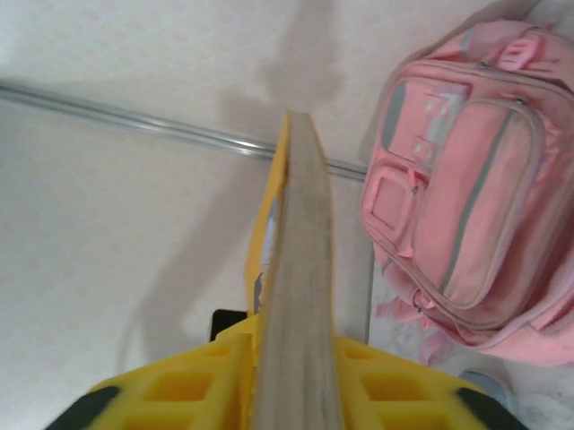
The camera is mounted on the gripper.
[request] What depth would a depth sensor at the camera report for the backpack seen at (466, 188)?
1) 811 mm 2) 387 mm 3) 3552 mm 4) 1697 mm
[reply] 2)
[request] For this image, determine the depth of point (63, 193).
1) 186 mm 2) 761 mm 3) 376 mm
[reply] 2)
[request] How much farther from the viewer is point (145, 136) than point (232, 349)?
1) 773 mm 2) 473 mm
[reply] 1)
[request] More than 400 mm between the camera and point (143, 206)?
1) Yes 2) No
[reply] 1)
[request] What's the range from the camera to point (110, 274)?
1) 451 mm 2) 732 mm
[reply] 2)
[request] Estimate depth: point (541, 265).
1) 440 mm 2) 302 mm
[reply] 2)
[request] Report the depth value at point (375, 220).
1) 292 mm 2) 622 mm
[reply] 2)
